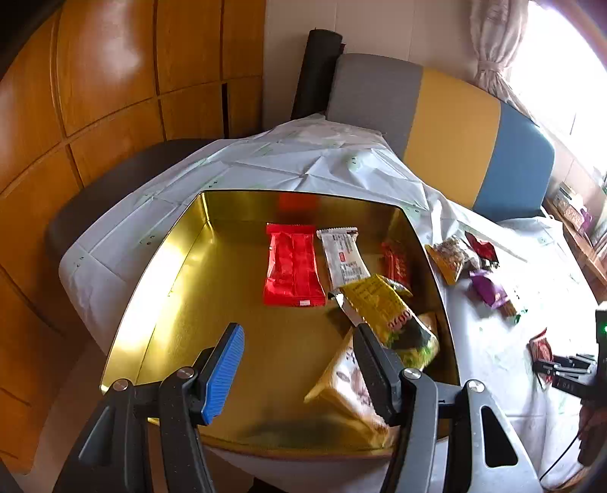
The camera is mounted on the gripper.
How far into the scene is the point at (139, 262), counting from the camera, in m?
0.261 m
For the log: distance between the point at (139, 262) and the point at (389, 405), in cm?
31.8 cm
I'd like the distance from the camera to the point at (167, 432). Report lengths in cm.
4.4 cm
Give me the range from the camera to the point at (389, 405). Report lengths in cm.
6.2 cm
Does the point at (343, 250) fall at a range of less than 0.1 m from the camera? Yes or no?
no
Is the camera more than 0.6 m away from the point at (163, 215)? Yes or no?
no
